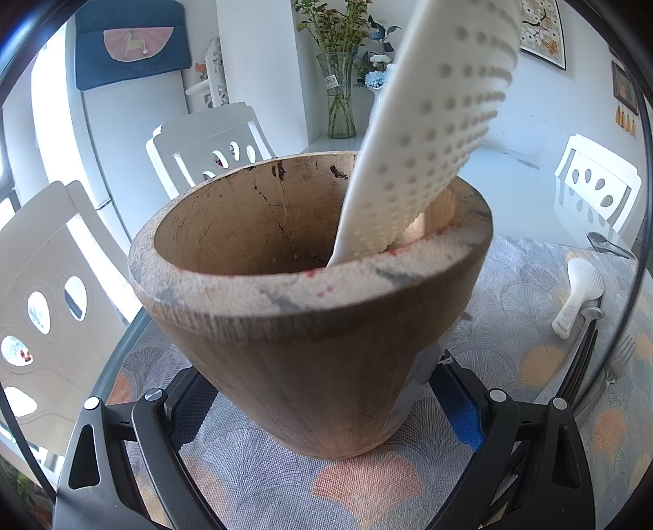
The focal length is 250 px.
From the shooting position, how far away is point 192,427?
0.238 ft

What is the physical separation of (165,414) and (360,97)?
928 millimetres

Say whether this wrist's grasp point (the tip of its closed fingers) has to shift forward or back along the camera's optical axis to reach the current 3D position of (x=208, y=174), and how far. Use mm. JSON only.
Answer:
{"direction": "forward", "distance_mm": 302}

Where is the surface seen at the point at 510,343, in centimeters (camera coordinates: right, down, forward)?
(17.8, 7.2, 18.5)

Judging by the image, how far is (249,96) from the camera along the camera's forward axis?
65.5 centimetres

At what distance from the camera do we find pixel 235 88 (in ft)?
2.09

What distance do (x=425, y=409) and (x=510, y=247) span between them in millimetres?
271

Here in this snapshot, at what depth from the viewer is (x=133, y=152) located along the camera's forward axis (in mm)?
637

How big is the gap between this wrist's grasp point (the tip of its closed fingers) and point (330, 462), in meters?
0.10

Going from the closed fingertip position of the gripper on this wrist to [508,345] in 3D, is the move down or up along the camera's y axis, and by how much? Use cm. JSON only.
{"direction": "down", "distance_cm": 3.8}

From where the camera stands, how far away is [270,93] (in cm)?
64.1

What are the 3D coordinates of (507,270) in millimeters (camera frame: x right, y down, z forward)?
(228, 2, 254)

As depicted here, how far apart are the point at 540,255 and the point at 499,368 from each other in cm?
21.8

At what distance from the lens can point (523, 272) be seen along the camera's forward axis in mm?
249

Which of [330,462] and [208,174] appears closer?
[330,462]

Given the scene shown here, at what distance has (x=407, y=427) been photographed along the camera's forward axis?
0.474ft

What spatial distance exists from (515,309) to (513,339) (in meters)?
0.04

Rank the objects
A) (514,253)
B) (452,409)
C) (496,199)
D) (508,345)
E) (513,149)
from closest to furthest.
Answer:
1. (452,409)
2. (508,345)
3. (514,253)
4. (496,199)
5. (513,149)

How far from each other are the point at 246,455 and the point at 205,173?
46.9 cm

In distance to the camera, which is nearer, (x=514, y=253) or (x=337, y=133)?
(x=514, y=253)

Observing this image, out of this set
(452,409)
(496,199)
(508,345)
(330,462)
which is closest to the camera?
(452,409)

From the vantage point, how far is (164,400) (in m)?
0.07

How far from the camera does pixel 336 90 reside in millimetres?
668

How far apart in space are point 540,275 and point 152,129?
1.21 meters

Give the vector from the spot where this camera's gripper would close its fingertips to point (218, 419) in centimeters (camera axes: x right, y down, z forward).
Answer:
(-8.6, 8.6, 2.9)

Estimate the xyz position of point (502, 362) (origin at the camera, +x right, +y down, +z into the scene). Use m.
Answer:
(0.161, 0.085, 0.174)

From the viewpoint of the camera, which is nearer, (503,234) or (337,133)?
(503,234)
